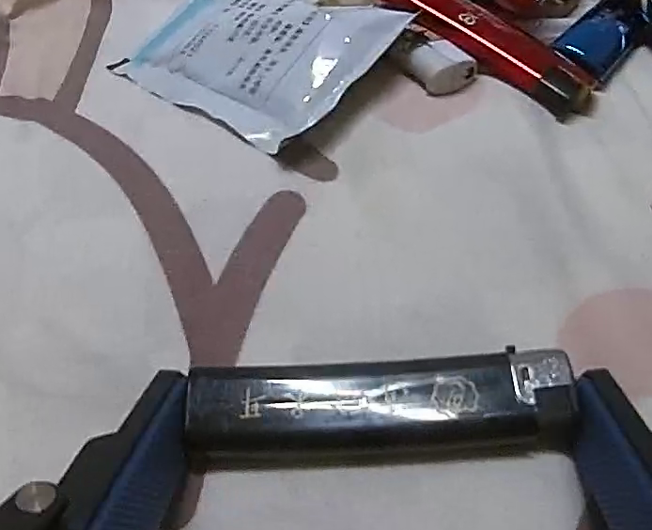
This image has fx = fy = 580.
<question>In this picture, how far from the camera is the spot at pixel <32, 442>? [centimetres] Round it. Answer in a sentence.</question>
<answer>The spot at pixel <32, 442> appears at a camera distance of 11cm.</answer>
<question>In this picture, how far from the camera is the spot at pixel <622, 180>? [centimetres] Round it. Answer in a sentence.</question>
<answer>The spot at pixel <622, 180> appears at a camera distance of 14cm.</answer>
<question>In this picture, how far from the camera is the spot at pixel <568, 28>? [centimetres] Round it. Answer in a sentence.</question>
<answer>The spot at pixel <568, 28> appears at a camera distance of 18cm.</answer>
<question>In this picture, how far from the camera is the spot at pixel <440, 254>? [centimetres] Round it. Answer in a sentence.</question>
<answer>The spot at pixel <440, 254> appears at a camera distance of 14cm.</answer>
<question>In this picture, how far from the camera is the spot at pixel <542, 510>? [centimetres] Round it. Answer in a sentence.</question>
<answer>The spot at pixel <542, 510> appears at a camera distance of 10cm.</answer>
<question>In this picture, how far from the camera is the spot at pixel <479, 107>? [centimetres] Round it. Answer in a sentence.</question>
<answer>The spot at pixel <479, 107> appears at a camera distance of 16cm.</answer>
